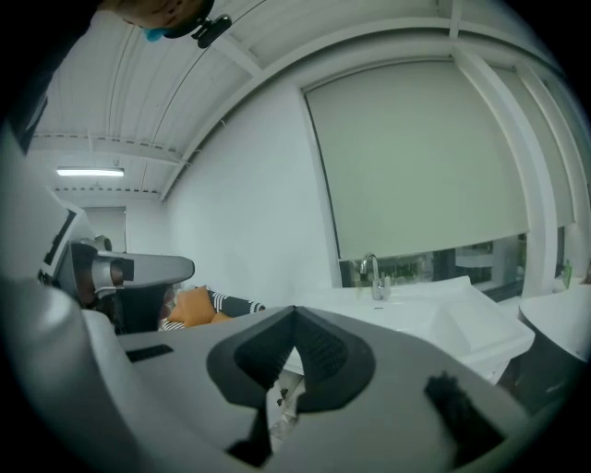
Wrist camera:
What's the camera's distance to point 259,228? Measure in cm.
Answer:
~104.9 centimetres
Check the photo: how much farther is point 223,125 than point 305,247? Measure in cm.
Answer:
~42.5 centimetres
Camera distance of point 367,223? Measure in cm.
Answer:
~83.2 centimetres
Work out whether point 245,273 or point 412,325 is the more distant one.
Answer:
Point 245,273
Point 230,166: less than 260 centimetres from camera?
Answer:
Yes
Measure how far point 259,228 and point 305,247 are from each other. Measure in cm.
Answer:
~40.6 centimetres
